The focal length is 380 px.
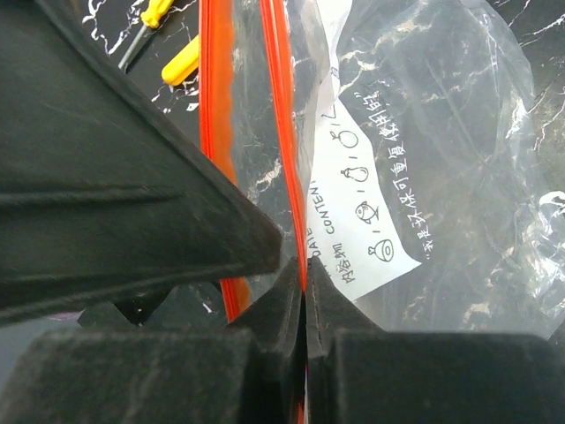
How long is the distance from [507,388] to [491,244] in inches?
11.73

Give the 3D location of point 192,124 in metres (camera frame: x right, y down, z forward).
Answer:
(-0.084, -0.083, 0.371)

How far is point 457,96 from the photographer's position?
30.5 centimetres

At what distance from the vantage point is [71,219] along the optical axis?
0.087 metres

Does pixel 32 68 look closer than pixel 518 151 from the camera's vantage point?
Yes

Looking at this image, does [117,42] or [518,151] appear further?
[117,42]

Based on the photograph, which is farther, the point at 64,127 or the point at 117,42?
the point at 117,42

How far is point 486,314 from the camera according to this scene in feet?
0.939

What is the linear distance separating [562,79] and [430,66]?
4.00 inches

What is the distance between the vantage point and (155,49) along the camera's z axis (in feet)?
1.279

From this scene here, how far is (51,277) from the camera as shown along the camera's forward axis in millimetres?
87

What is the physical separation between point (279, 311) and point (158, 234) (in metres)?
0.035

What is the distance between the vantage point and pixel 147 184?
9.2cm

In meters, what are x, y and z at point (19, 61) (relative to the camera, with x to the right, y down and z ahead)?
(-0.051, -0.029, 0.077)

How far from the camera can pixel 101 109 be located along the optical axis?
0.278 ft

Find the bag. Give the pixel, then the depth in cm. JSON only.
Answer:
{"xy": [463, 177], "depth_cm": 29.9}

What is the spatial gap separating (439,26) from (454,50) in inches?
0.98

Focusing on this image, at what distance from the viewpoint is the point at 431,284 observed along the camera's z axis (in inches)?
11.80
